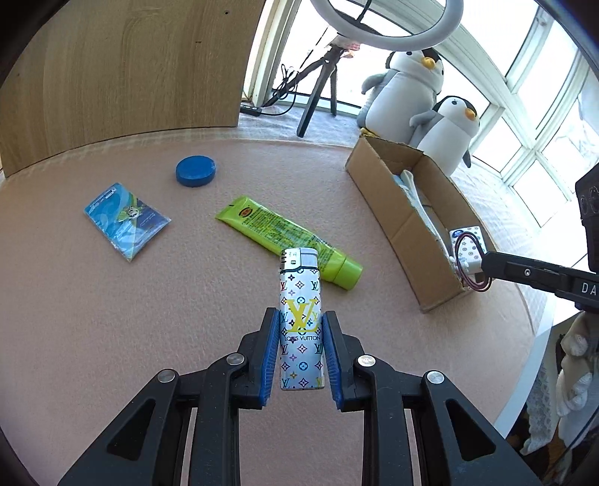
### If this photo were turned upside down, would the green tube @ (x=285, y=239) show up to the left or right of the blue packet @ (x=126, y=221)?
left

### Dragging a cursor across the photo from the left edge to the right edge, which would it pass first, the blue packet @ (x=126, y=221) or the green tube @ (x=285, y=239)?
the blue packet

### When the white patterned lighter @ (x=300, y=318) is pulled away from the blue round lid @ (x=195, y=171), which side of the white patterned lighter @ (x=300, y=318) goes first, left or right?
right

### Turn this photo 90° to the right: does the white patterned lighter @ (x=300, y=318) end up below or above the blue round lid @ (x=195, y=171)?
below

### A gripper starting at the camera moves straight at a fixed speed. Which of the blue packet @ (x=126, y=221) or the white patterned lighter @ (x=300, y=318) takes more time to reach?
the blue packet

